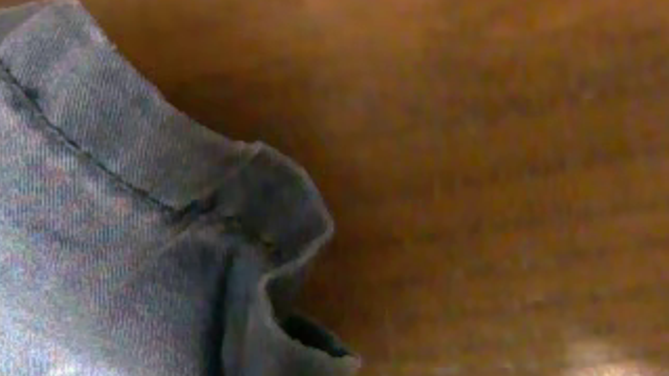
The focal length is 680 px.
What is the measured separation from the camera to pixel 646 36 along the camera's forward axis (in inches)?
2.76

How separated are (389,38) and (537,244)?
0.028m

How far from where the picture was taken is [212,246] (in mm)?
91

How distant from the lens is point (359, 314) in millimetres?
87

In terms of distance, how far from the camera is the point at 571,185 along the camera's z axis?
0.076m

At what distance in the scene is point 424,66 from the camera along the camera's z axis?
76 millimetres

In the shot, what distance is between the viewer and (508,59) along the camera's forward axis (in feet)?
0.243

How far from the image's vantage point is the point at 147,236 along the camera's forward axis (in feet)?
0.302

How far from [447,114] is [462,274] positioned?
0.062 feet

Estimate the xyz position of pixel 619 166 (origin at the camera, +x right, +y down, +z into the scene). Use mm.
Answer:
(29, -2, 74)

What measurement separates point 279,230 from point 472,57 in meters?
0.032

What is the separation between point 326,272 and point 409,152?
0.75 inches

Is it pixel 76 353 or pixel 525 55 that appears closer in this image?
pixel 525 55

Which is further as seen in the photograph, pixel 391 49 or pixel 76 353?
pixel 76 353

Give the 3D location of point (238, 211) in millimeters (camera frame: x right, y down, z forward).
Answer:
(-13, 3, 88)

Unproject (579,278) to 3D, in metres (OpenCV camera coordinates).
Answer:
(0.027, 0.010, 0.079)

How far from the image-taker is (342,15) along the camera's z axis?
0.252 feet

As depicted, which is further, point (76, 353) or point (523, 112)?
point (76, 353)

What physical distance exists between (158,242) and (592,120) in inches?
2.19

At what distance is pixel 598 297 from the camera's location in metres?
0.079
